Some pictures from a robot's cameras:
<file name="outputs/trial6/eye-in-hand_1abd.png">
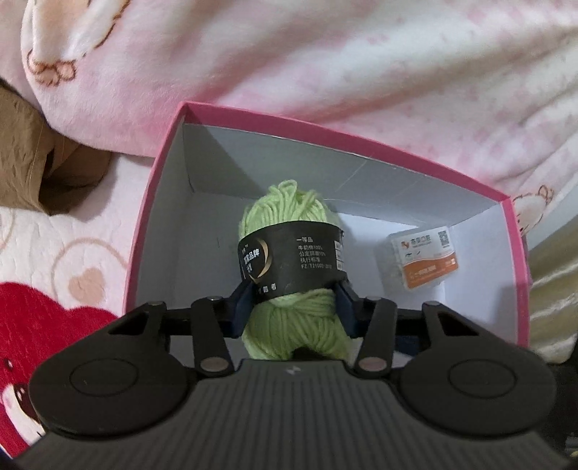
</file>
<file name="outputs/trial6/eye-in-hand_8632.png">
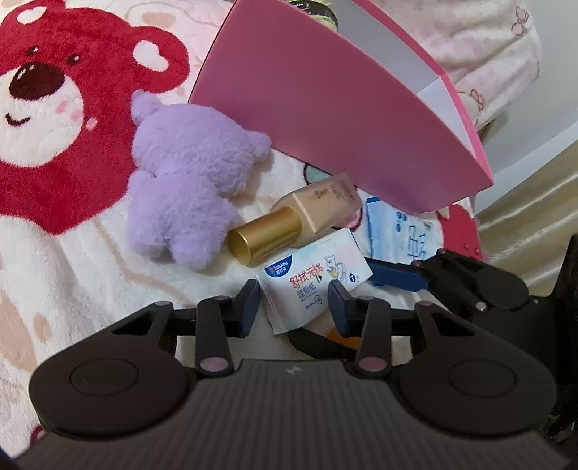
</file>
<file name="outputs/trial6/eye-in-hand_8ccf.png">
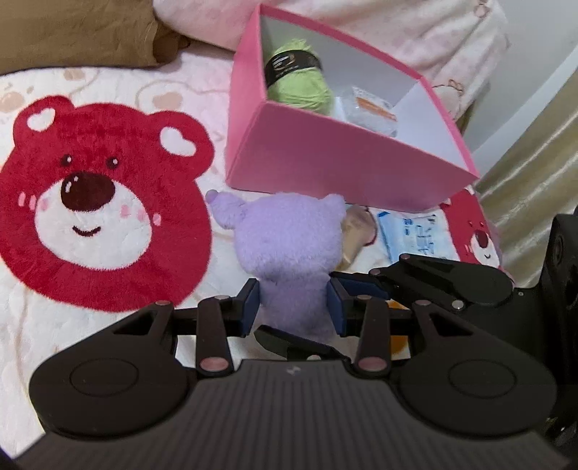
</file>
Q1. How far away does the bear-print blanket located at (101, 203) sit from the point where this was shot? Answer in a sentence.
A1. I'd say 18.3 centimetres.

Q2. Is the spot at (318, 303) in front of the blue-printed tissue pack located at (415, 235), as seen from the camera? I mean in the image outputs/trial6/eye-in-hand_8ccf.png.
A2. yes

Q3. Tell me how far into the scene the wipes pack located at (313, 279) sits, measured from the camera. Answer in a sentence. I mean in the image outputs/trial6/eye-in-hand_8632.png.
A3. It's about 16.4 centimetres away.

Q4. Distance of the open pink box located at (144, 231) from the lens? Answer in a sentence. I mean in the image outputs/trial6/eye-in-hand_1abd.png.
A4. That's 10.1 centimetres.

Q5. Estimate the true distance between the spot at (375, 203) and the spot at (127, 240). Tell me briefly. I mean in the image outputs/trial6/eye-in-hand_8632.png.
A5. Roughly 21.1 centimetres in a straight line.

